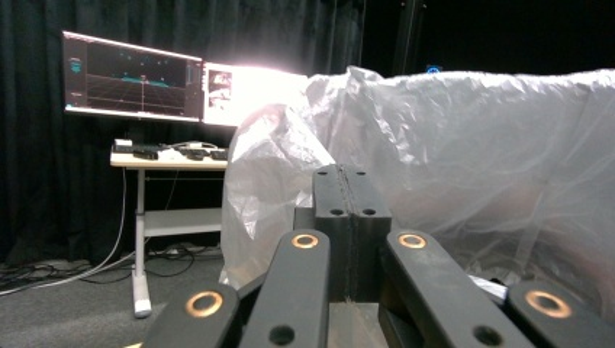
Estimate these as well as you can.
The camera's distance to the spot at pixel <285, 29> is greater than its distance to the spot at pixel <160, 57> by 0.54 metres.
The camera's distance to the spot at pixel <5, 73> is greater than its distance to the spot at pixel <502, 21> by 0.36 metres.
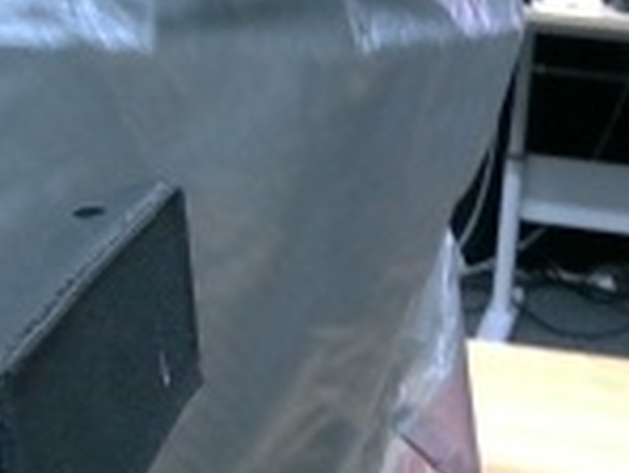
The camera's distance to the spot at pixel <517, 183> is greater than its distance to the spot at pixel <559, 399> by 1.36 metres.
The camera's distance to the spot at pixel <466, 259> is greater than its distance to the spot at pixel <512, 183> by 0.30 metres.
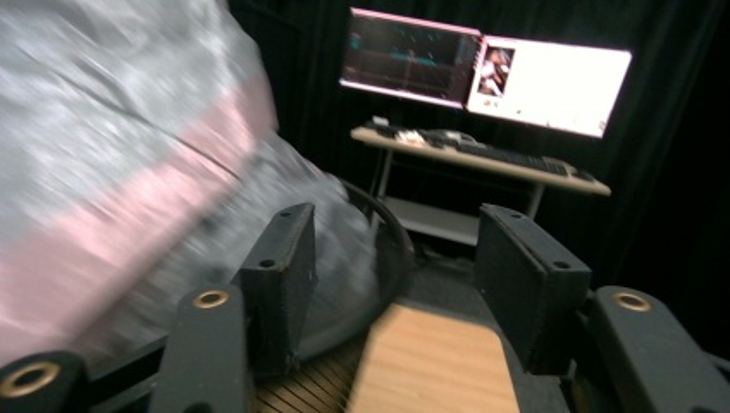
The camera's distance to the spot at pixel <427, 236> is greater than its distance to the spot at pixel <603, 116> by 0.76 metres.
